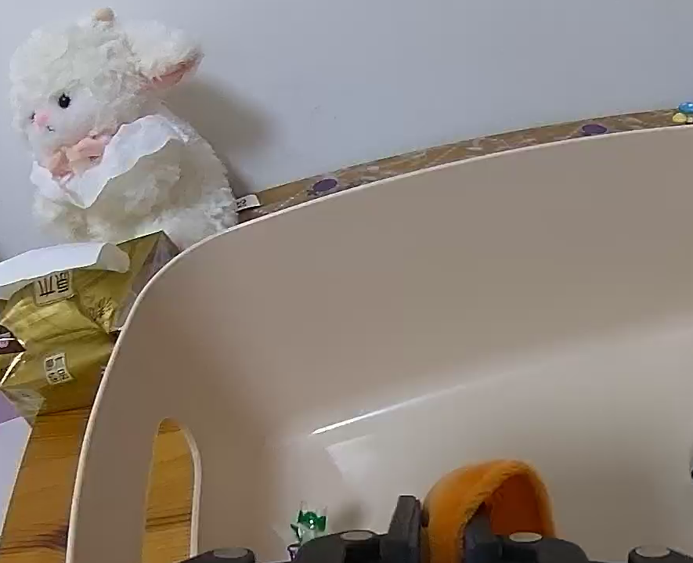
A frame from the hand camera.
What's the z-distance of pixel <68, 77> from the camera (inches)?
Approximately 14.3 in
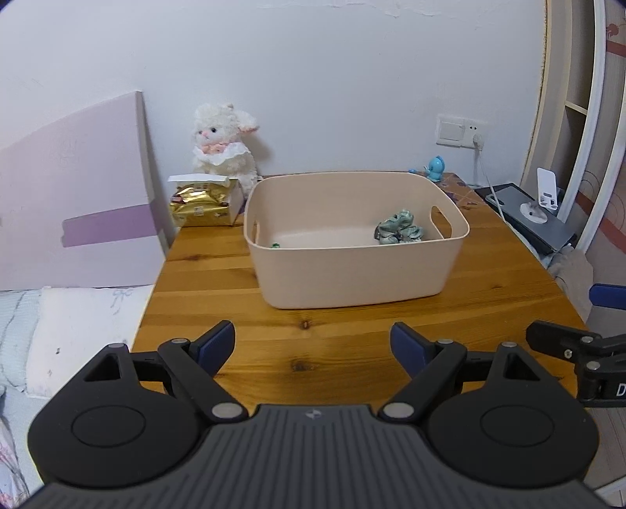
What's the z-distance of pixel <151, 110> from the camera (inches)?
Approximately 23.5 in
